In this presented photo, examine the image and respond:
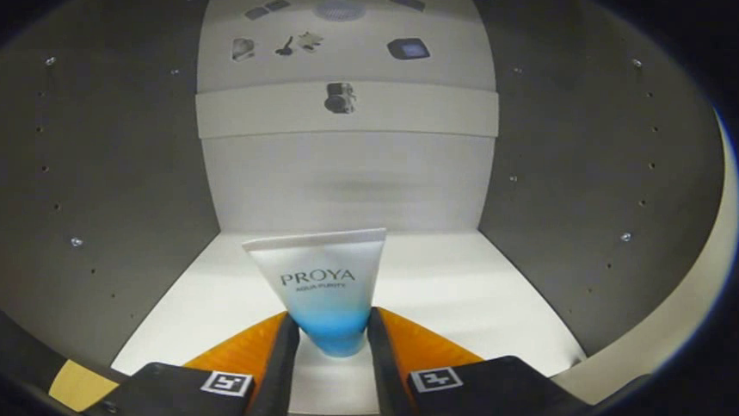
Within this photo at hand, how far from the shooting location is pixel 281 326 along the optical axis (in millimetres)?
119

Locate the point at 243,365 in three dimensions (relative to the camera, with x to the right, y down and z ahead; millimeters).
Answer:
(-44, 60, 83)

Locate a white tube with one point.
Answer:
[324, 276]

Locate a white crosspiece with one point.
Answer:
(428, 113)

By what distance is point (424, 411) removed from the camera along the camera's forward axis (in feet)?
0.19

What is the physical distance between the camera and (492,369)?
0.243 feet

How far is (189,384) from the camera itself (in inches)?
2.28

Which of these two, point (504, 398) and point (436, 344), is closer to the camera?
point (504, 398)

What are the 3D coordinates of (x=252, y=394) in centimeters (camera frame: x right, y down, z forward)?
(-3.3, 5.9, 6.5)

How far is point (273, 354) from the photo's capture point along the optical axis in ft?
0.30

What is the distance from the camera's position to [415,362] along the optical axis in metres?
0.09

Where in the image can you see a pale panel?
(359,26)

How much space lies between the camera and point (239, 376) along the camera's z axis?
69 millimetres

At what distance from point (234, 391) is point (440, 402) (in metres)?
0.06

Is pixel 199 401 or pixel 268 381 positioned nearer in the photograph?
pixel 199 401

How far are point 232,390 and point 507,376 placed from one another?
8.8 cm

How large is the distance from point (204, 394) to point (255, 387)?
0.02 metres

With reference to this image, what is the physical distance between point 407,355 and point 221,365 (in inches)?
2.86

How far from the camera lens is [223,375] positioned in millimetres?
68
